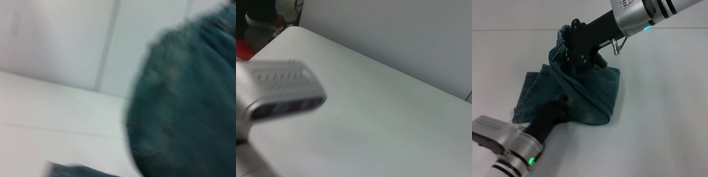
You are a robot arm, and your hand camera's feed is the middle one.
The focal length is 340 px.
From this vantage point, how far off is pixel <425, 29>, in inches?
about 25.7 inches
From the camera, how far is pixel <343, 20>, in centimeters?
about 69.4 centimeters
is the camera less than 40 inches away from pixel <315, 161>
yes
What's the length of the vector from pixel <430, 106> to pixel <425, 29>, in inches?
about 5.9 inches
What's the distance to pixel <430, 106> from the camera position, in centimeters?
about 62.3 centimeters
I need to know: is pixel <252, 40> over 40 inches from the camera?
yes
